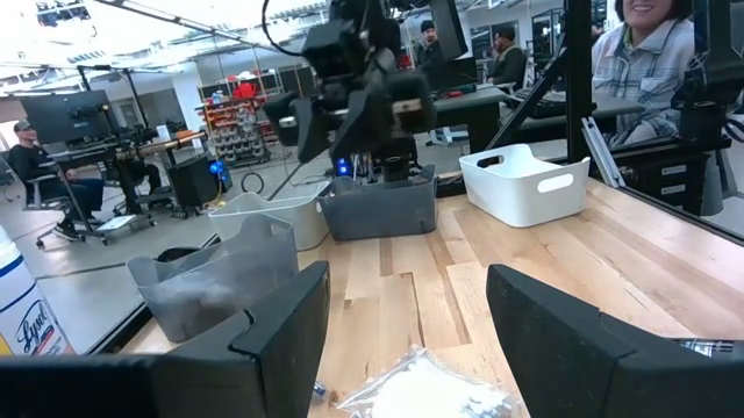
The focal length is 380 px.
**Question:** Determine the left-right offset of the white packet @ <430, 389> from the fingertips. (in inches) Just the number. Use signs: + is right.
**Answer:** 1.1

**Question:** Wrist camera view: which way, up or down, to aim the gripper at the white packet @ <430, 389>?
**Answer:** down

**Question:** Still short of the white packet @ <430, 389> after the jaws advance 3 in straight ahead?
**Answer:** yep

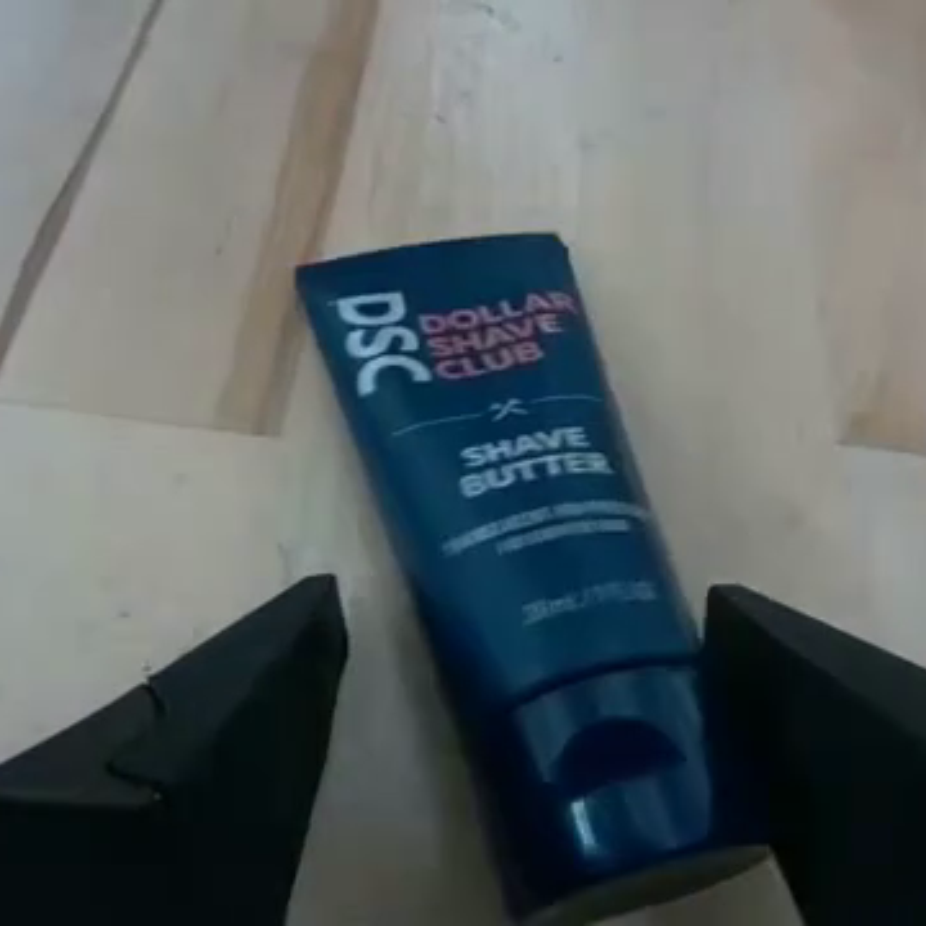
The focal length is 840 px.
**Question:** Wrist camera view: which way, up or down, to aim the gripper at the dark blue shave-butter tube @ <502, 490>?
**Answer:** up

